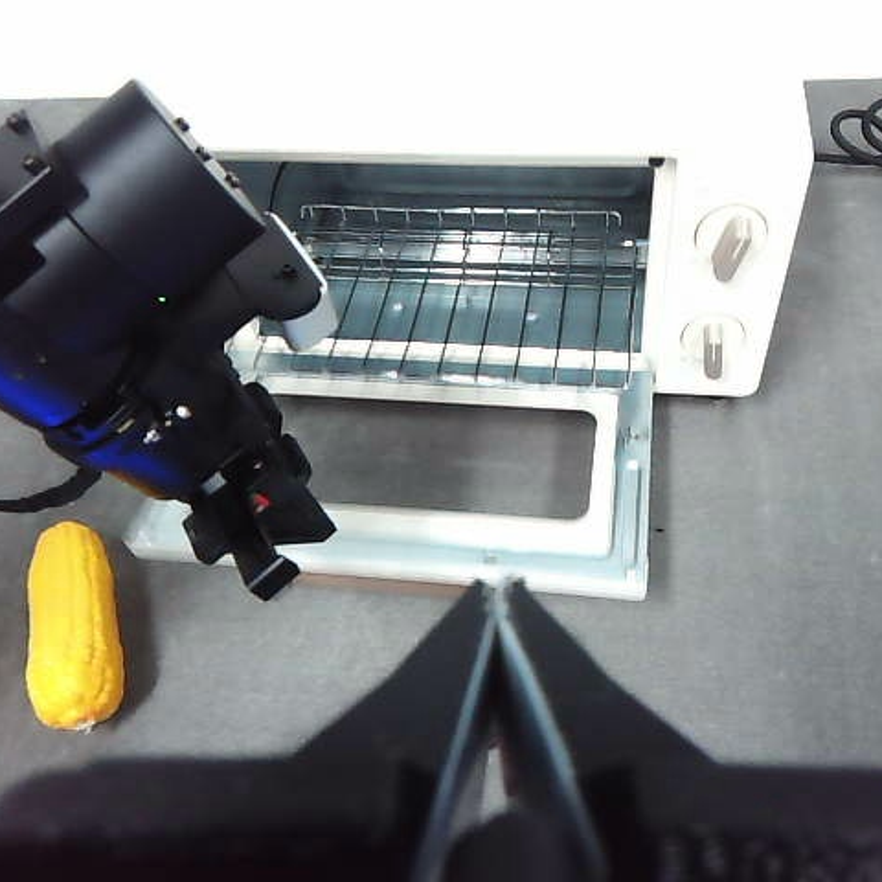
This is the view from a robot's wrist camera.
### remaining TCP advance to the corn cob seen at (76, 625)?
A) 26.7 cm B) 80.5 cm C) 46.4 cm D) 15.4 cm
A)

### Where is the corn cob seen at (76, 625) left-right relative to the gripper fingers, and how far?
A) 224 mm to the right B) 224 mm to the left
B)

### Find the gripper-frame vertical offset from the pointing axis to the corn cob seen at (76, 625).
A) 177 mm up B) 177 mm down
B)

